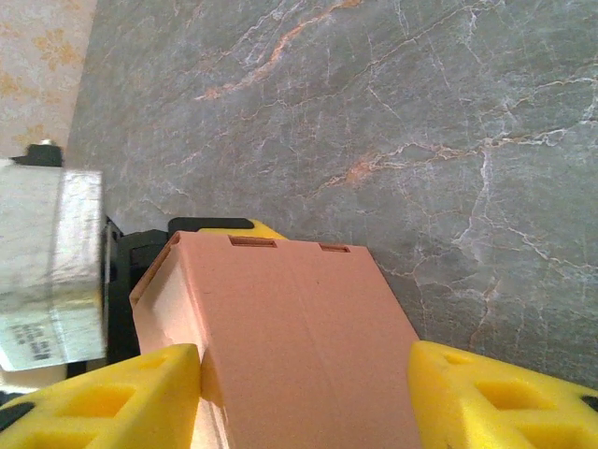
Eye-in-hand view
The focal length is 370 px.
Would the hand remain short of the box at (300, 327) following a 0.31 inches forward move along its axis?
A. No
B. Yes
=> B. Yes
